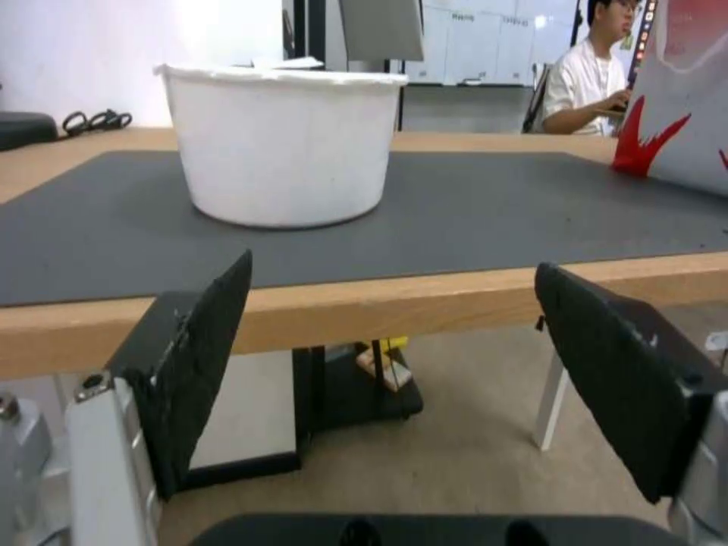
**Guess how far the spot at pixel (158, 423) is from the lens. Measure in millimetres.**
79 mm

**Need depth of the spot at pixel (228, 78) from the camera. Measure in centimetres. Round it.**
26 cm

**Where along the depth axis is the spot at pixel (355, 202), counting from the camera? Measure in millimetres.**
338 mm

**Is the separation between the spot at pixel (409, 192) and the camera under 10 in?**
nope

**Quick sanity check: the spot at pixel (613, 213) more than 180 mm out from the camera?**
yep

